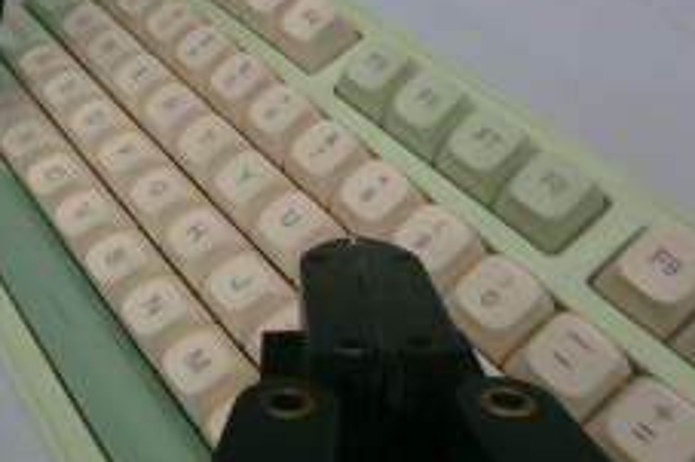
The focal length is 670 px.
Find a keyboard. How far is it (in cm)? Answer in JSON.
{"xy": [200, 123], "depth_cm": 18.0}
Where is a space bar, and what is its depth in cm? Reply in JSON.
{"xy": [136, 420], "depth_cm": 14.1}
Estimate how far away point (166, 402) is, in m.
0.145
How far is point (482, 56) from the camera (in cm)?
21.9
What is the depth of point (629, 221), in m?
0.144
